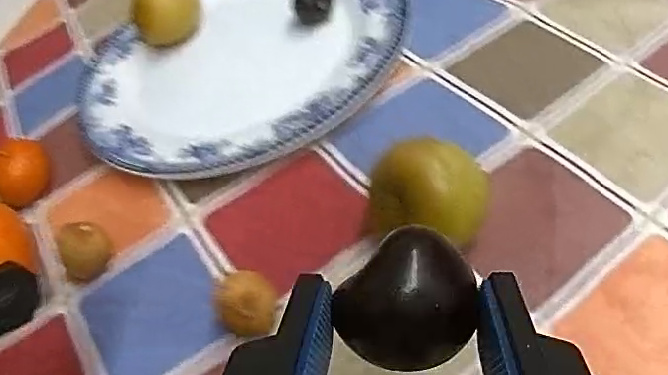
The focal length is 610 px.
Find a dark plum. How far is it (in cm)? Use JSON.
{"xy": [408, 310], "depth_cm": 10.7}
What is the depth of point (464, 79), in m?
0.330
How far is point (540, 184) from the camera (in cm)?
27.1
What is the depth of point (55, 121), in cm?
36.6
